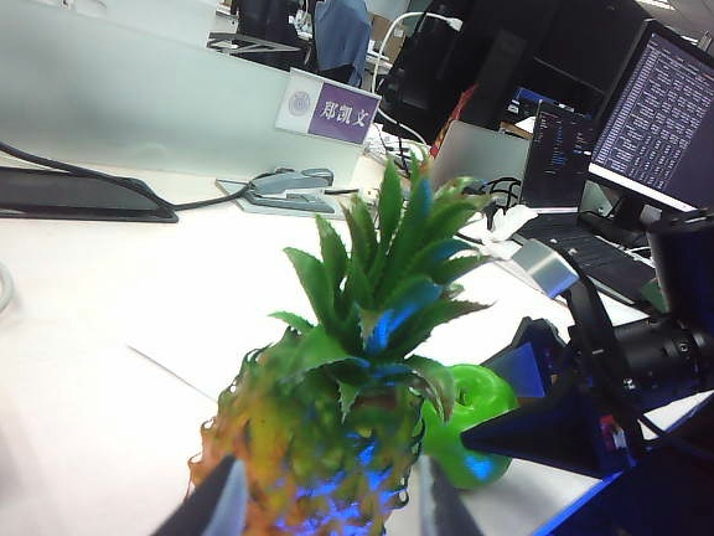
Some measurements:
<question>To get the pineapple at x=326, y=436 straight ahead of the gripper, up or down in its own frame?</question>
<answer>down</answer>
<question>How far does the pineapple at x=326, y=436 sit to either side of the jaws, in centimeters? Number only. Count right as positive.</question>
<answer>-1.6</answer>
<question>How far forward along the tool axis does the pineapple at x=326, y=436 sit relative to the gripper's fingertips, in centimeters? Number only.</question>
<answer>9.8</answer>
